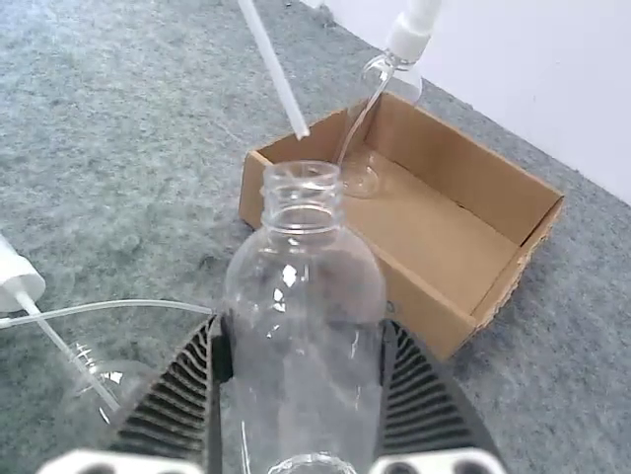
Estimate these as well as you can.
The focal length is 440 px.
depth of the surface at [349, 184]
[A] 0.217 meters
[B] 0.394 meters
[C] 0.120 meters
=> B
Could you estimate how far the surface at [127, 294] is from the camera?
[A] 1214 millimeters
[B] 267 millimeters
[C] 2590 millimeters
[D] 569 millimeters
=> B
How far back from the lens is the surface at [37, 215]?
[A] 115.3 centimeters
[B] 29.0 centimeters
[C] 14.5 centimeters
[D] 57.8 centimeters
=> B
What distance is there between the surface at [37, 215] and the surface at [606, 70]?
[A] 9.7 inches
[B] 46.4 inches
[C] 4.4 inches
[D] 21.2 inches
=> D
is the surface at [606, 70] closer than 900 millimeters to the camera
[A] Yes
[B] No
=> A
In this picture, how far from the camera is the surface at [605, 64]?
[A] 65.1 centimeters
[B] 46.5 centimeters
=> B
